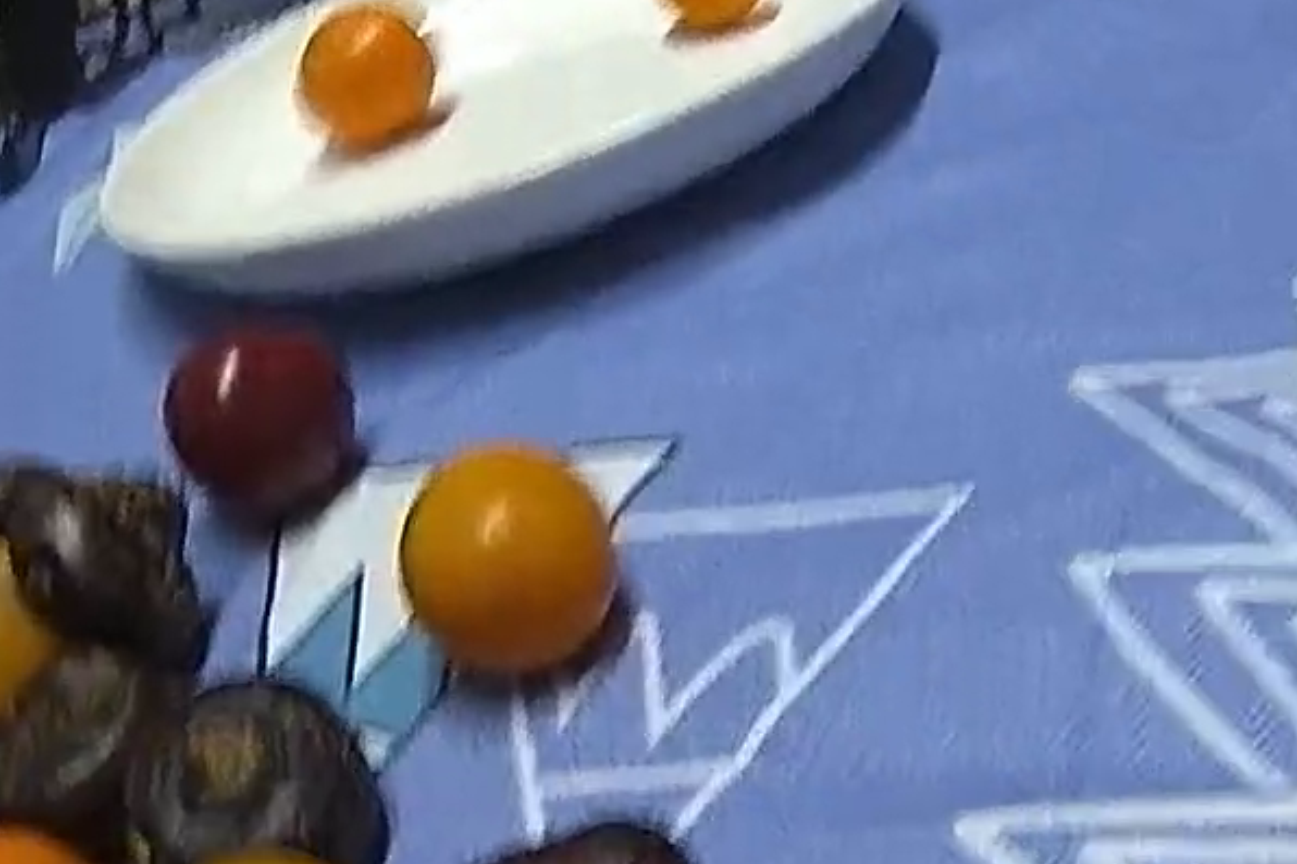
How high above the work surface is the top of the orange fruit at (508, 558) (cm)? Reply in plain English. Its top is 2.9 centimetres up.
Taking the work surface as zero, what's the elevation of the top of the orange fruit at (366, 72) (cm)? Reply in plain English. Its top is 4.7 centimetres up.
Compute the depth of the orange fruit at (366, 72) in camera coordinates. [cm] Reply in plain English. Around 38.0 centimetres.
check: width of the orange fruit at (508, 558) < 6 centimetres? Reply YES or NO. YES
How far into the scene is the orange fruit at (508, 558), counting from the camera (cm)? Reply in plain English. The orange fruit at (508, 558) sits about 20.5 centimetres away.
